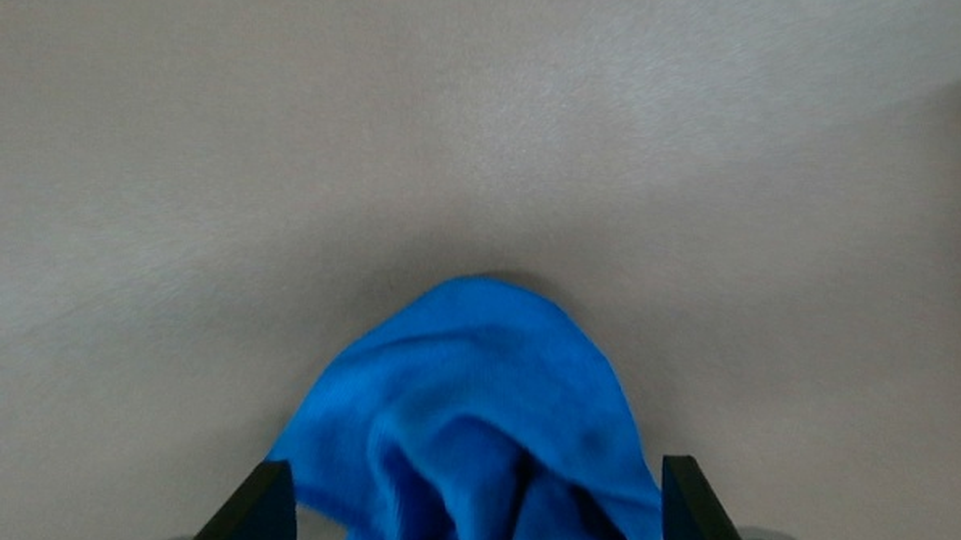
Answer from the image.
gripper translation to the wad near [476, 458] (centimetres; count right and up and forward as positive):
(-0.1, +0.2, +0.2)
